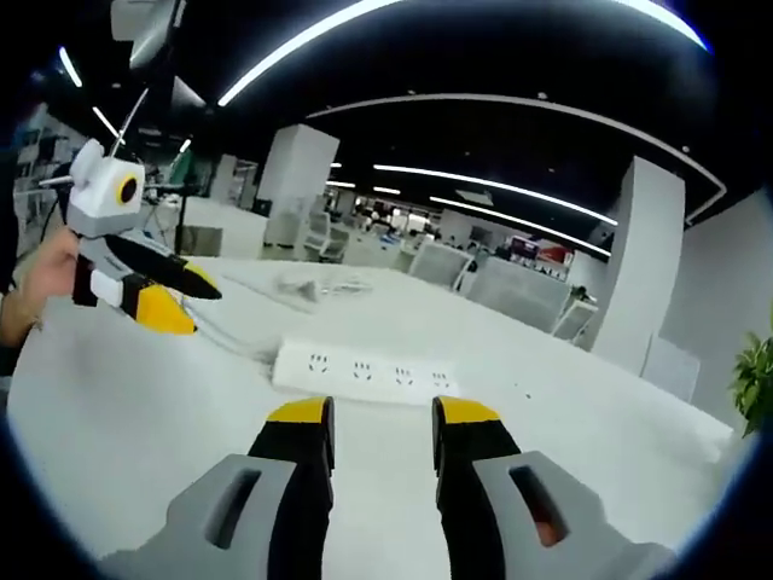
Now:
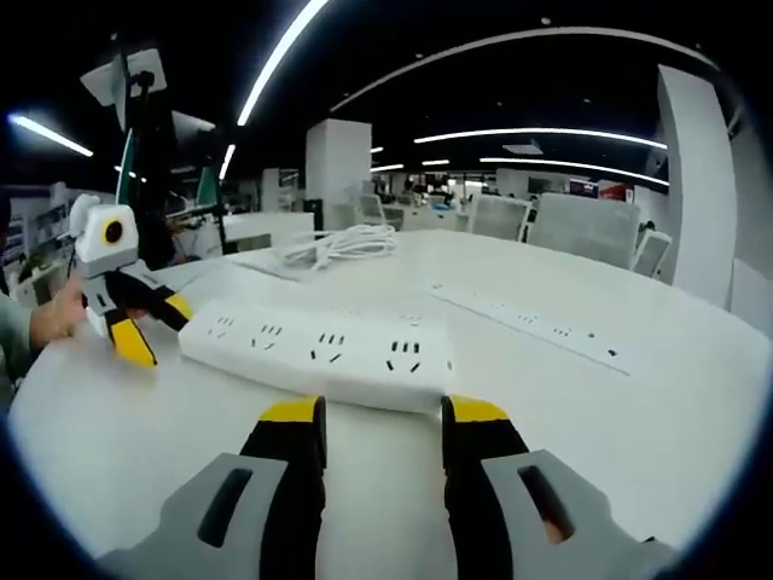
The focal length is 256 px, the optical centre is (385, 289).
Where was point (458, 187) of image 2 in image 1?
[401, 219]
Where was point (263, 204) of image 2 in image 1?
[213, 191]
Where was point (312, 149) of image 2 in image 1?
[277, 148]
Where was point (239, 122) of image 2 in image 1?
[220, 102]
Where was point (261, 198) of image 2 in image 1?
[212, 183]
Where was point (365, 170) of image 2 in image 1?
[322, 184]
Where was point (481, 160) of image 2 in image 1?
[431, 198]
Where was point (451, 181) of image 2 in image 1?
[395, 211]
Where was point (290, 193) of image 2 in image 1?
[241, 186]
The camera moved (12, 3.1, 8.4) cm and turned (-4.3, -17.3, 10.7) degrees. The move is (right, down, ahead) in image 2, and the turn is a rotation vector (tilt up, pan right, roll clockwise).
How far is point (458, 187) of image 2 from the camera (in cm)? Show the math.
Match in image 1: (401, 219)
Lens distortion: too large to triangulate
Depth ≈ 463.8 cm
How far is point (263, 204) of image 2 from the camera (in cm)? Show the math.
Match in image 1: (213, 191)
Lens distortion: too large to triangulate
Depth ≈ 478.9 cm
